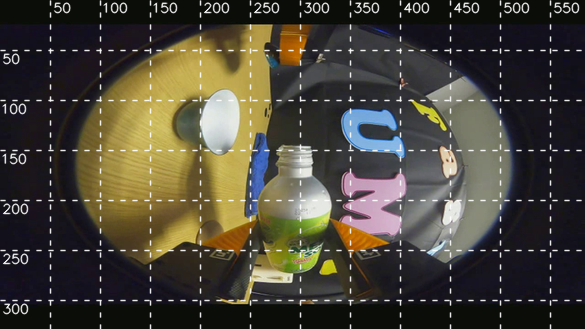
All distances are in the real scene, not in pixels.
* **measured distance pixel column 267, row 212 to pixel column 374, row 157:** 658 mm
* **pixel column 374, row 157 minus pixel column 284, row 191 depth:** 498 mm
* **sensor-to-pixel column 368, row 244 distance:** 88 mm
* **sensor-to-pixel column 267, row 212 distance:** 111 mm
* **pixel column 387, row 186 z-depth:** 578 mm
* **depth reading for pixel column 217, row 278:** 49 mm
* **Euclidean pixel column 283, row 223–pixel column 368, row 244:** 67 mm
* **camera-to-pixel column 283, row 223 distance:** 107 mm
